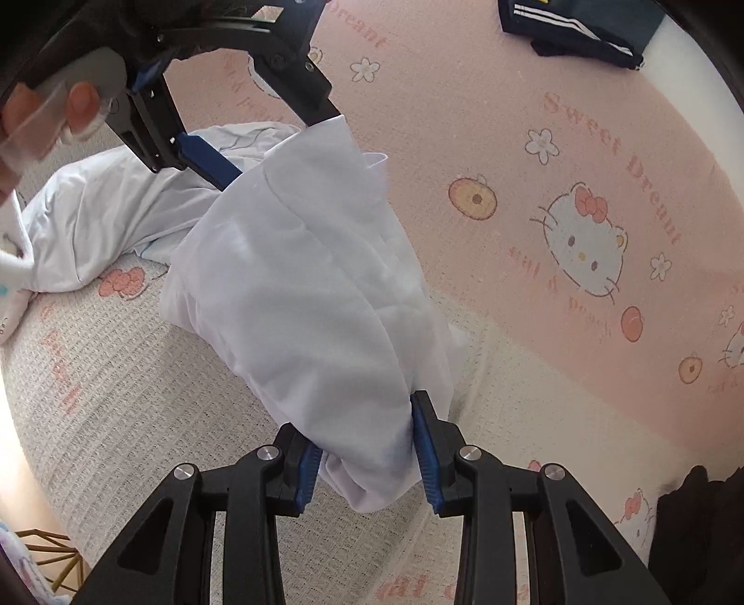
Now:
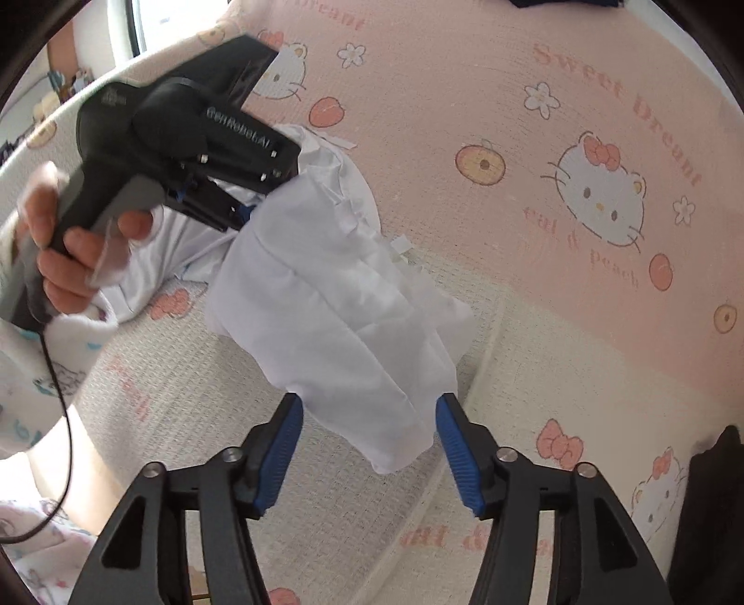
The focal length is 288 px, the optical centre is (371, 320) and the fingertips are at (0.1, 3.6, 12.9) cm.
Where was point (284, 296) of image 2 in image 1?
[290, 251]
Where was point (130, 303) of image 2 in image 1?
[80, 270]
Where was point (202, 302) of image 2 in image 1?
[159, 286]
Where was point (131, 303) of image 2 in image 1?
[81, 271]
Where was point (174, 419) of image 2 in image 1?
[104, 418]
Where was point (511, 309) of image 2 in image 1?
[495, 345]
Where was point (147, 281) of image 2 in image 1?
[104, 250]
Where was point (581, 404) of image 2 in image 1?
[559, 446]
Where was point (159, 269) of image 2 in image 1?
[119, 239]
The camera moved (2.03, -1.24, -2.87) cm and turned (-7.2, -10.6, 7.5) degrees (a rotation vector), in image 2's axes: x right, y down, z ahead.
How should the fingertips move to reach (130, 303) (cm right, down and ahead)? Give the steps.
Same point in image 1: (80, 270)
Lens distortion: too large to triangulate
Depth ≈ 18.5 cm
Right of the camera ≈ -21.1 cm
Down from the camera ≈ -1.5 cm
From the fingertips = (right, down, depth) − fingertips = (-21.1, -1.5, 18.5) − (0.1, 3.6, 12.9) = (-21.2, -5.1, 5.6) cm
Would the fingertips close on that exact spot? no
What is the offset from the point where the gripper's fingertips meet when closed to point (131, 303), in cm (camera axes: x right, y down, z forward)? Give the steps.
Same point in image 1: (81, 271)
Lens distortion: too large to triangulate
Depth ≈ 18.6 cm
Right of the camera ≈ -21.0 cm
Down from the camera ≈ -1.5 cm
From the fingertips = (right, down, depth) − fingertips = (-21.0, -1.5, 18.6) − (0.1, 3.6, 12.9) = (-21.1, -5.1, 5.7) cm
Would the fingertips close on that exact spot? no
